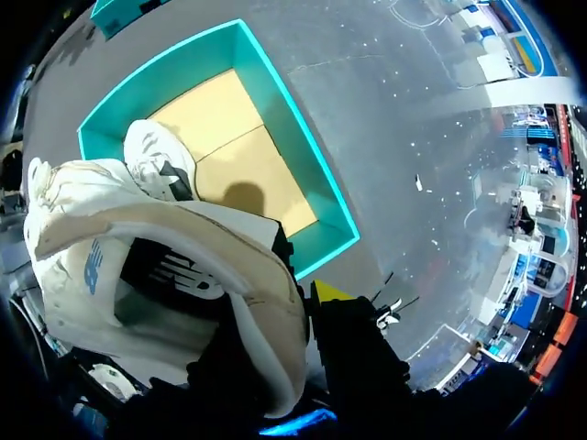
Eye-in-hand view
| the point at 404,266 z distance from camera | 152cm |
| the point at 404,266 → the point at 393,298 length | 34cm |
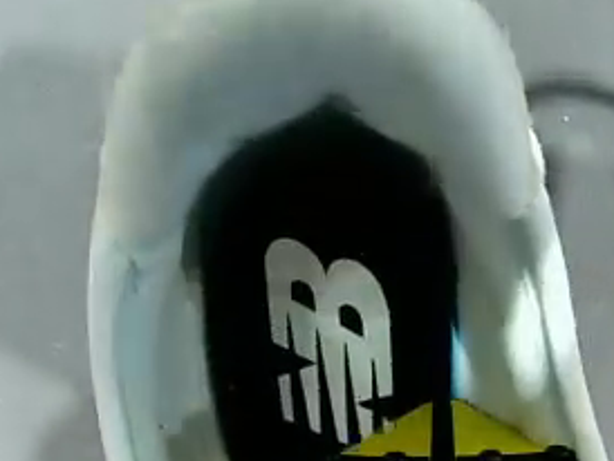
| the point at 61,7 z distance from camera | 15cm |
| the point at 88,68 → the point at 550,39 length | 17cm |
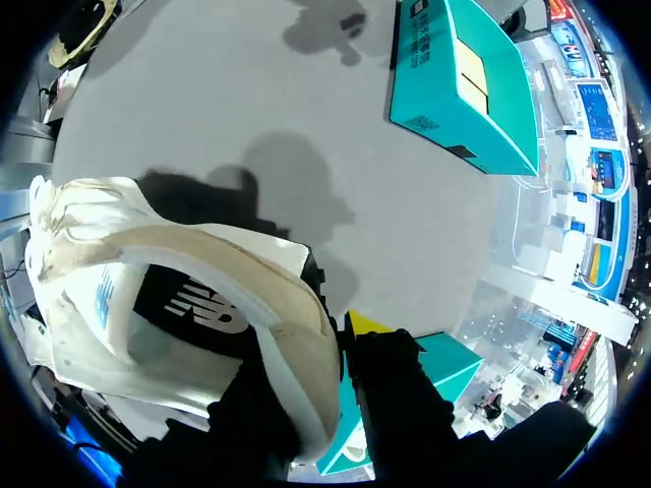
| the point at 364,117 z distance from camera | 28cm |
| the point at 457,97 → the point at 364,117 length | 15cm |
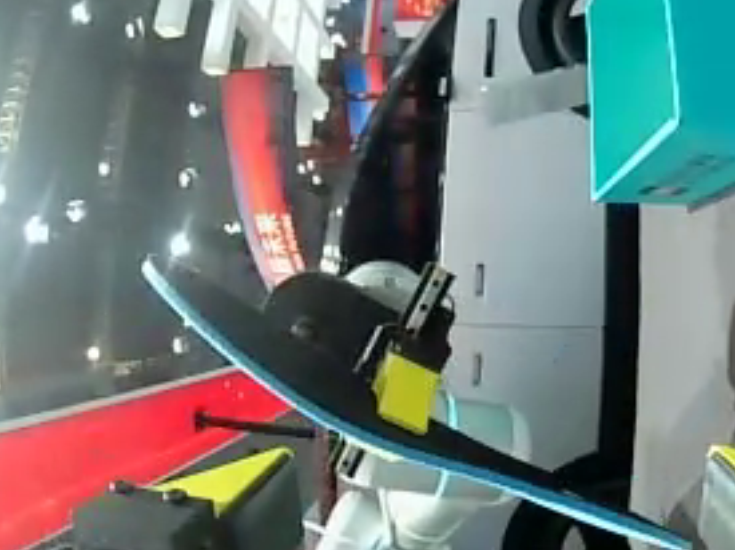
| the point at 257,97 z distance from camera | 697cm |
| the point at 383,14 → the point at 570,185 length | 558cm |
